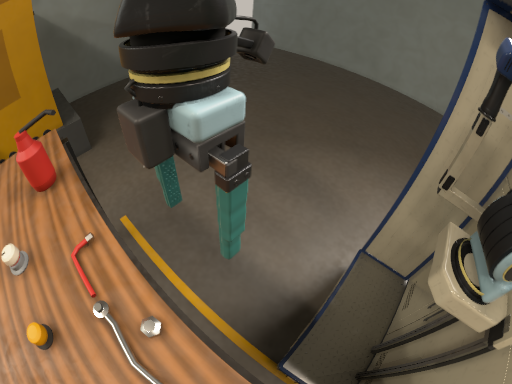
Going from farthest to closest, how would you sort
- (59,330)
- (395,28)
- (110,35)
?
1. (395,28)
2. (110,35)
3. (59,330)

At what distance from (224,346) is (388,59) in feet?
16.33

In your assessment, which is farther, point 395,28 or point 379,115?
point 395,28

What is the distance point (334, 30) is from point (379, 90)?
1.64 metres

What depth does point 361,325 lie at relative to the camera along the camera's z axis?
2.988 feet

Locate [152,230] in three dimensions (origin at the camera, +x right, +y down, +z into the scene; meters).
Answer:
(-0.647, 0.241, 1.389)

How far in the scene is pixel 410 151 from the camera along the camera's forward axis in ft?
7.48

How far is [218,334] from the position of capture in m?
1.00

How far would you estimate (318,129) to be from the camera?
7.750ft

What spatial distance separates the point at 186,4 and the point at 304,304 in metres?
1.29

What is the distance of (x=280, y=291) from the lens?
1187 millimetres

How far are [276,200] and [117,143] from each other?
160.5cm

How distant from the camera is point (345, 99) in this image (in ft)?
10.04

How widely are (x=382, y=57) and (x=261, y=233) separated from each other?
433.1 cm

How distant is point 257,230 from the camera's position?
145.4 centimetres

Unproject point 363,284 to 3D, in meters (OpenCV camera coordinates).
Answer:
(0.541, 0.465, 1.060)

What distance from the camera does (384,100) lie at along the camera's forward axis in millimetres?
3300

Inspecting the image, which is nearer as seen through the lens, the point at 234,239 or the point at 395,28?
the point at 234,239

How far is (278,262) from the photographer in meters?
1.31

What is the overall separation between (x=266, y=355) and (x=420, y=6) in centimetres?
515.5

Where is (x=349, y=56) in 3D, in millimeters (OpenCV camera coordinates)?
(1912, -2771, 4096)

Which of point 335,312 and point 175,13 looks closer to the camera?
point 175,13

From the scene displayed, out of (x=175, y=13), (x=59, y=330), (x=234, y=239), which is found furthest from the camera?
(x=59, y=330)
